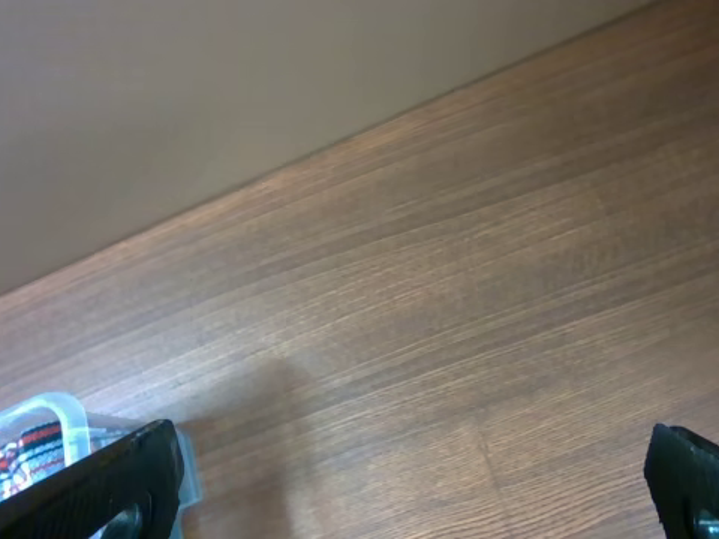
**Please state the horizontal and vertical adjustment that aligns the gripper's axis with the plaid cloth at (26, 461). In millimetres, please. Reply in plain English.**
Correction is 250 millimetres left and 164 millimetres down.

**Along the direction of approach, how far does the plaid cloth at (26, 461) lie ahead of the tips (millimetres)? Reply in plain English.**
Estimated 149 millimetres.

